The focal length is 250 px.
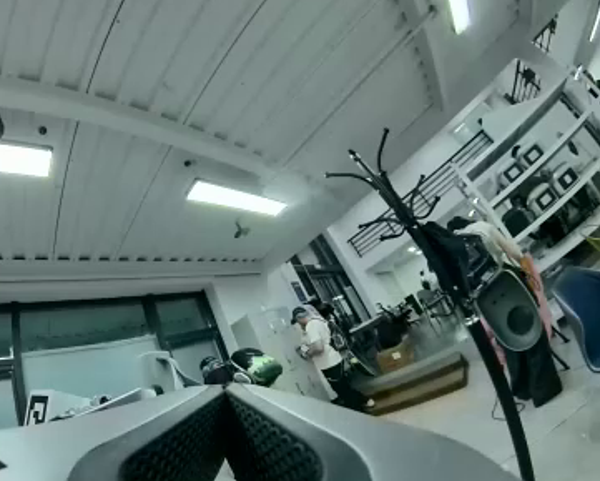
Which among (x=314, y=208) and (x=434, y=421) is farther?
(x=314, y=208)

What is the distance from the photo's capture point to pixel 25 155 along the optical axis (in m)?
0.768

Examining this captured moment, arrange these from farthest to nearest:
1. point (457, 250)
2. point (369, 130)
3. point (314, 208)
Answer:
point (314, 208) > point (369, 130) > point (457, 250)

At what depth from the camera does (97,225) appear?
6.007ft

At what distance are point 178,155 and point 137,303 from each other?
2.122 meters

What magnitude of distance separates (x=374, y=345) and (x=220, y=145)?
3.734 meters

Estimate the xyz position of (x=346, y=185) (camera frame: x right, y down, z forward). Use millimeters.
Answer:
(692, -798, 3780)

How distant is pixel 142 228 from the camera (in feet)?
7.315

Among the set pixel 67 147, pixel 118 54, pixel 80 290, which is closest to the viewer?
pixel 118 54

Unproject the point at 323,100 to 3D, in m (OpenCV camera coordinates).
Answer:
(0.256, -1.257, 2.211)

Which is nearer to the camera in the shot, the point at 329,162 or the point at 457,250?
the point at 457,250

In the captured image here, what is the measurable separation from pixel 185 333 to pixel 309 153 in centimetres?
273.6

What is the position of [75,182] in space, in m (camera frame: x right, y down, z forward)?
(-1.635, -0.490, 1.385)

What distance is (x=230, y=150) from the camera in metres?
1.959

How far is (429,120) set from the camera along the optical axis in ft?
10.487

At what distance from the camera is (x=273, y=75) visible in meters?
1.735

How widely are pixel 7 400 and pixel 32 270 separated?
1.338 m

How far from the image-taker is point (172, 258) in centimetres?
298.1

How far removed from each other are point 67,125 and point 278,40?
1507 mm

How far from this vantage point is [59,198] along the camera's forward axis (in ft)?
4.516

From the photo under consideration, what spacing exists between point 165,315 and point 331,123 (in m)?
3.067

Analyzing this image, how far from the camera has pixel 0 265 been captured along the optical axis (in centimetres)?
128.9

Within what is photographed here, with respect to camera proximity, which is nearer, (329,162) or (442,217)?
(329,162)
